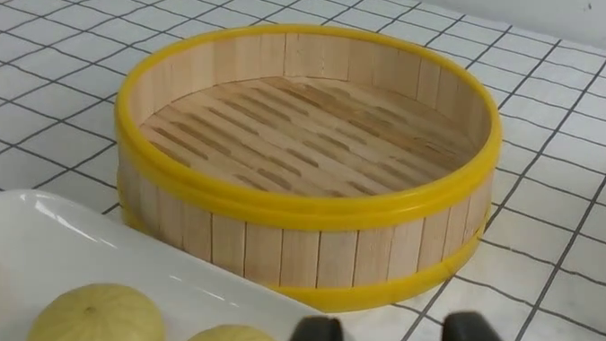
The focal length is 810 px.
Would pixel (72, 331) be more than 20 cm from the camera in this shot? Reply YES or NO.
YES.
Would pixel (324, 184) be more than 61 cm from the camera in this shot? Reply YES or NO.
NO.
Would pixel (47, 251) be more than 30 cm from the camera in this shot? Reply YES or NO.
YES.
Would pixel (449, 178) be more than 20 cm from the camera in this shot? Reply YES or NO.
YES.
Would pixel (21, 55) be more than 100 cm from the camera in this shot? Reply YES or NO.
NO.
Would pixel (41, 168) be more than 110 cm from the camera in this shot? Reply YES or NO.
NO.
